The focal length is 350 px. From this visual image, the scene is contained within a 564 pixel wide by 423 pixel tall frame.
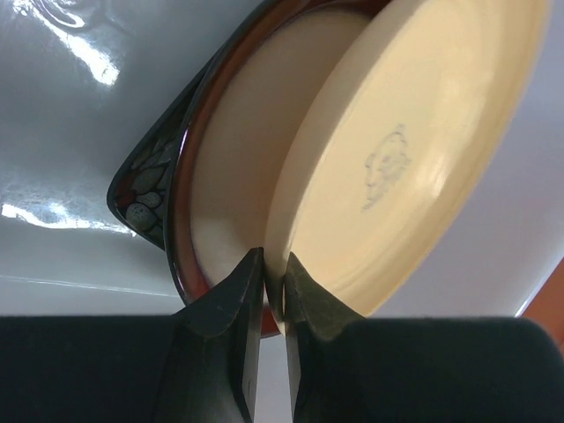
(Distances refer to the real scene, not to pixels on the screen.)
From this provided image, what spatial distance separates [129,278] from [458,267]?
0.879ft

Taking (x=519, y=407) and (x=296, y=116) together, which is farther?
(x=296, y=116)

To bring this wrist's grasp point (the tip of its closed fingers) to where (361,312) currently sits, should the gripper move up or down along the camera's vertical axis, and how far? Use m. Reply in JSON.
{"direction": "down", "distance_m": 0.043}

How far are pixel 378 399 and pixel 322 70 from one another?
0.415 ft

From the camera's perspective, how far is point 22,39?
0.389 ft

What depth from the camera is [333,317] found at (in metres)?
0.077

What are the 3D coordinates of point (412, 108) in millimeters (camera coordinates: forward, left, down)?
(154, -62, -48)

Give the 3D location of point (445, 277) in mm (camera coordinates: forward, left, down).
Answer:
(307, -152, 56)

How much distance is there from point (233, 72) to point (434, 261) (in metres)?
0.269

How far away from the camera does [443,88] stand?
6.31 inches

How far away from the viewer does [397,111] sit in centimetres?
14.8

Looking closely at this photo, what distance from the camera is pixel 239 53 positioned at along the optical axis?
0.385 feet

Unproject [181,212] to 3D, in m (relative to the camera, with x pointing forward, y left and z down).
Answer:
(0.132, 0.036, -0.001)

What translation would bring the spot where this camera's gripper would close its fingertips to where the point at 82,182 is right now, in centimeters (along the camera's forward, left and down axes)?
(0.3, 8.4, -3.2)

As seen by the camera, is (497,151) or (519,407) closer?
(519,407)

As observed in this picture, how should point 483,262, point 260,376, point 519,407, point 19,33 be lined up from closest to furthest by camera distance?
point 519,407, point 19,33, point 483,262, point 260,376

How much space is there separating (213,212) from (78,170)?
0.213ft

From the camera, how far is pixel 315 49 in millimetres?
132

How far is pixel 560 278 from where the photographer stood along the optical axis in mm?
343

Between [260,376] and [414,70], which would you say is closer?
[414,70]

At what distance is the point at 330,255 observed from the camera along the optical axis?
0.179 meters

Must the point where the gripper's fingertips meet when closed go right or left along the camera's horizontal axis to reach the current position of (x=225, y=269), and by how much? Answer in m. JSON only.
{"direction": "left", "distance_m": 0.020}

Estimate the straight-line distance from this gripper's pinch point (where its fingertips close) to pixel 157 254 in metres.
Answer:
0.078

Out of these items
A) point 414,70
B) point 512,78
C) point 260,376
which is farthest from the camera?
point 260,376

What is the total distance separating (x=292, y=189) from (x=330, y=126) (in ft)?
0.073

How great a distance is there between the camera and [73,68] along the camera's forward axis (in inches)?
5.16

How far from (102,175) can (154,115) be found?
0.119 ft
